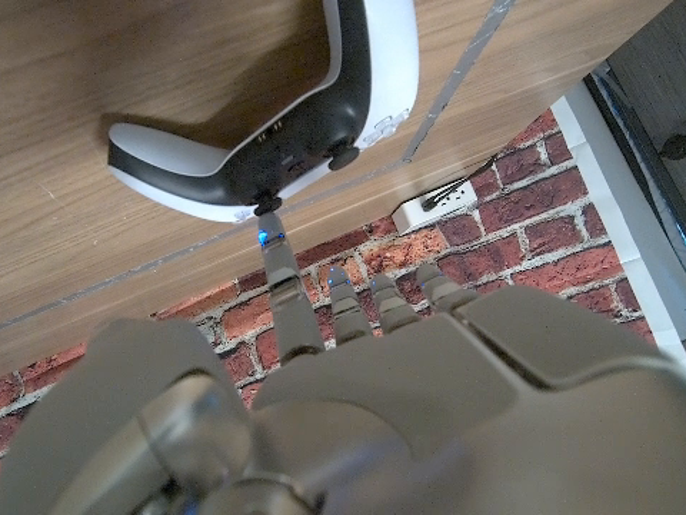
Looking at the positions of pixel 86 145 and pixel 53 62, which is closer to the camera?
pixel 53 62

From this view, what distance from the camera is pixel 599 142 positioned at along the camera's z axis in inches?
61.08

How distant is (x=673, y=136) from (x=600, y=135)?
0.753ft

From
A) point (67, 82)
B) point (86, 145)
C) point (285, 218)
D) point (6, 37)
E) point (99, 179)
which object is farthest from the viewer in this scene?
point (285, 218)

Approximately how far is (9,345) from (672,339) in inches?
41.29

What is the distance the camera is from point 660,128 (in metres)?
1.41

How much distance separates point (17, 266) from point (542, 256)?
0.77m

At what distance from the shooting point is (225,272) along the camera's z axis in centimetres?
52.1

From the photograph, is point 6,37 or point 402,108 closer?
point 6,37

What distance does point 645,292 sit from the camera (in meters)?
0.63

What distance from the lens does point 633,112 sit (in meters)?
1.48

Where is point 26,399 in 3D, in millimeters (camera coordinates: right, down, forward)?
(-624, 258, 554)

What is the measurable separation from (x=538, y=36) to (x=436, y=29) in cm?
11.5

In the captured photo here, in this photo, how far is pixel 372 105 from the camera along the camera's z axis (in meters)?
0.15

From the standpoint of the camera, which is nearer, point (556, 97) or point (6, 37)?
point (6, 37)

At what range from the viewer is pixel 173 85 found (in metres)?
0.15

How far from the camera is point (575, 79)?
39.2cm

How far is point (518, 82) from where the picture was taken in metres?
0.33

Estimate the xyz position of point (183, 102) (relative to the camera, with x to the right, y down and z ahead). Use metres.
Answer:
(-0.084, -0.074, 0.159)

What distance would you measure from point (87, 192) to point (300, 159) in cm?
14.1

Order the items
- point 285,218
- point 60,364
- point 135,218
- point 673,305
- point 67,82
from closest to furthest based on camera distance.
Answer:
point 67,82
point 135,218
point 285,218
point 60,364
point 673,305

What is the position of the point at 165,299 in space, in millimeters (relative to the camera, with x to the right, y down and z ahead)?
(-312, 68, 522)

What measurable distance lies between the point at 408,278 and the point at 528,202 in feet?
0.90
